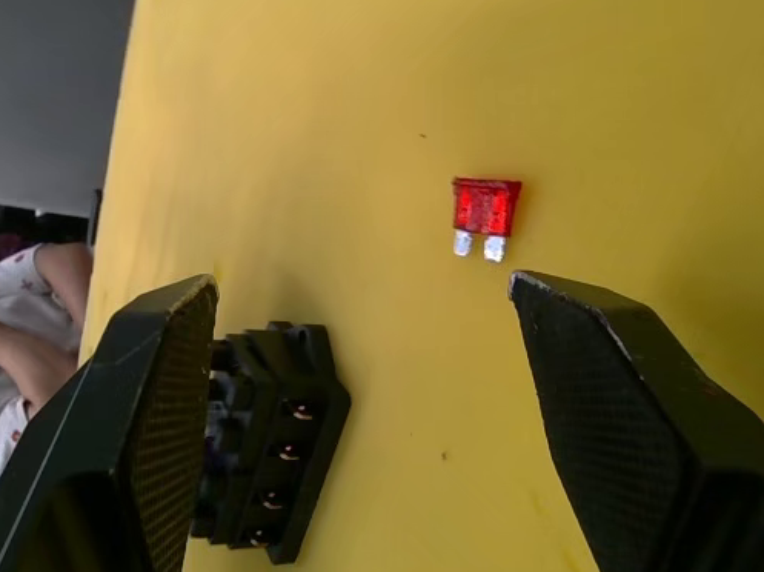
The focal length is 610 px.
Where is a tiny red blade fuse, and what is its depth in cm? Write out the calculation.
Position in the image: (484, 202)
Edges: (484, 255), (488, 180)
Apparent size = √((488 - 484)² + (255 - 180)²) = 75 px
Real size ≈ 1.8 cm
Distance = focal length · real size / apparent size = 610 · 1.8 / 75 = 14.6 cm
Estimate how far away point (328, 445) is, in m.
0.183
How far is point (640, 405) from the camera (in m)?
0.065
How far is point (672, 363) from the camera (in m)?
0.068
